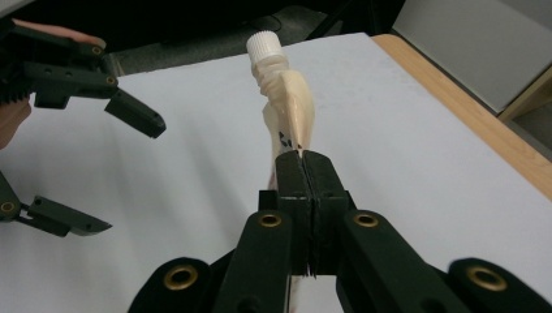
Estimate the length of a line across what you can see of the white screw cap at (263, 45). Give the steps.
True size ≈ 1.4 cm
Opposite edges: (248, 49), (278, 42)
Apparent size = √((278 - 248)² + (49 - 42)²) = 31 px
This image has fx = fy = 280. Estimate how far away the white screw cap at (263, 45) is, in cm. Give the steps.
Depth = focal length · true size / apparent size = 280 · 1.4 / 31 = 12.6 cm
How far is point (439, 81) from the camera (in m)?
0.437
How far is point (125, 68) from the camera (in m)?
1.203
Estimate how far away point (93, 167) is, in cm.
26.6
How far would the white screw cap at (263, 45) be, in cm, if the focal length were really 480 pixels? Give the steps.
Depth = focal length · true size / apparent size = 480 · 1.4 / 31 = 21.7 cm
